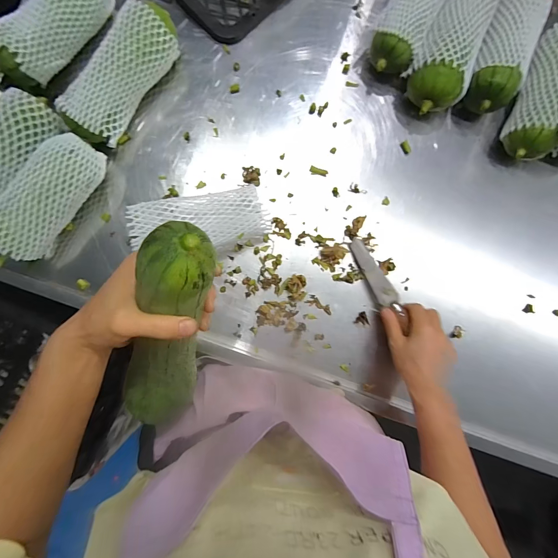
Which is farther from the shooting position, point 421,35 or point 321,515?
point 421,35

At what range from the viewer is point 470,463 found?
36.9cm

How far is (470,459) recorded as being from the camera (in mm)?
370

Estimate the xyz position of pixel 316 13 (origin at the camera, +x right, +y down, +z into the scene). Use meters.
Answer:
(0.059, -0.432, 0.515)

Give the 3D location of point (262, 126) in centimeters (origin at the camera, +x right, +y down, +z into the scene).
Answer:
(-2.8, -24.1, 49.8)

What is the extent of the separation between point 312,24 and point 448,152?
303mm

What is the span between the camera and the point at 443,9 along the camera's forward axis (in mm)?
474

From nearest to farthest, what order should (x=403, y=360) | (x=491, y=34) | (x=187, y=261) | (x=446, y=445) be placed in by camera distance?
1. (x=187, y=261)
2. (x=446, y=445)
3. (x=403, y=360)
4. (x=491, y=34)

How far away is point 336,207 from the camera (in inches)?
19.71

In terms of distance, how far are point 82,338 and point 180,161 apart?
33.2 cm

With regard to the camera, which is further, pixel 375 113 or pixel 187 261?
pixel 375 113

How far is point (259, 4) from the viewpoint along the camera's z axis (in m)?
0.501

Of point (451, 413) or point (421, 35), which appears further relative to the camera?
point (421, 35)

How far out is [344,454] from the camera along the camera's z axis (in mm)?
246

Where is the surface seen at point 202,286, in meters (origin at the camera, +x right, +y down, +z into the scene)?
(-0.056, 0.005, 0.226)

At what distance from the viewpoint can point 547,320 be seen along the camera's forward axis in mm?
520

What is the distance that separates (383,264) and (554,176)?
318mm

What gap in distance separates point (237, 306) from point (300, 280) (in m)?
0.103

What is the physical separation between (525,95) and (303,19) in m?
0.359

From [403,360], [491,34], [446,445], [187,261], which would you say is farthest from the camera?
[491,34]

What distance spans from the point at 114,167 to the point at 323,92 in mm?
349

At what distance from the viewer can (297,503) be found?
0.725ft

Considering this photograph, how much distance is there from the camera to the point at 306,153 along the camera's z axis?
498mm
